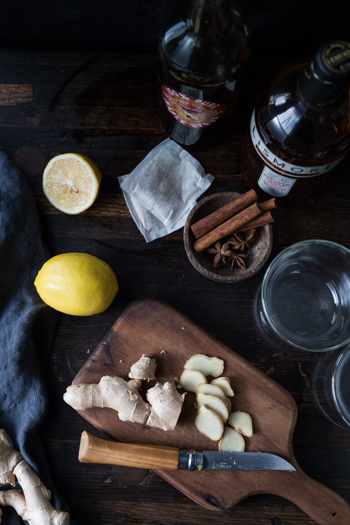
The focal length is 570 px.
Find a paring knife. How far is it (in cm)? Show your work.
Position in the image: (172, 456)
Edges: (80, 450), (292, 465)
Span in the image = √((292 − 80)² + (465 − 450)²) = 213 px
Actual span ≈ 19.1 cm
Distance = focal length × actual span / span in the image = 570 × 19.1 / 213 = 51.1 cm
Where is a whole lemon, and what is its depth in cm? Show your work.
Position in the image: (77, 284)
Edges: (35, 278), (117, 289)
Span in the image = √((117 − 35)² + (289 − 278)²) = 83 px
Actual span ≈ 7.4 cm
Distance = focal length × actual span / span in the image = 570 × 7.4 / 83 = 50.8 cm
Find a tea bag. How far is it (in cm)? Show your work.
Position in the image: (164, 189)
Edges: (141, 232), (185, 150)
Span in the image = √((185 − 141)² + (232 − 150)²) = 93 px
Actual span ≈ 9.2 cm
Distance = focal length × actual span / span in the image = 570 × 9.2 / 93 = 56.4 cm
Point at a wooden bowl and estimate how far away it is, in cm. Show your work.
Position in the image: (207, 259)
Edges: (191, 210), (256, 272)
Span in the image = √((256 − 191)² + (272 − 210)²) = 90 px
Actual span ≈ 8.4 cm
Distance = focal length × actual span / span in the image = 570 × 8.4 / 90 = 53.2 cm
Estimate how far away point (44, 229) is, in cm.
57.0
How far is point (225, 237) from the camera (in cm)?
54.7
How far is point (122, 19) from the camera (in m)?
0.538
